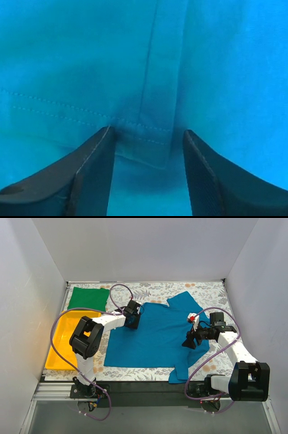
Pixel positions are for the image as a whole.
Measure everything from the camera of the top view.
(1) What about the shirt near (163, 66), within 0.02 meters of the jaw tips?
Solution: No.
